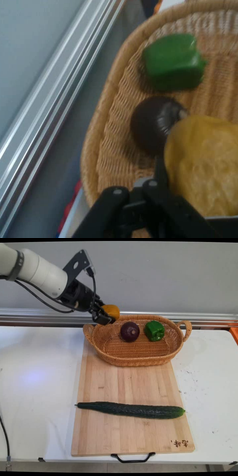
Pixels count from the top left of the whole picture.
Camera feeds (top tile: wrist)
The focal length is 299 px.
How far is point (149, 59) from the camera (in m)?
0.409
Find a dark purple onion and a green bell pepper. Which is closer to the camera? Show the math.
Dark purple onion: pixel (154, 123), depth: about 34.7 cm
Green bell pepper: pixel (174, 62), depth: about 39.3 cm
Comparison: 34.7 < 39.3
Answer: dark purple onion
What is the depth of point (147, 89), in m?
0.441
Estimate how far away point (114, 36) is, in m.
0.669
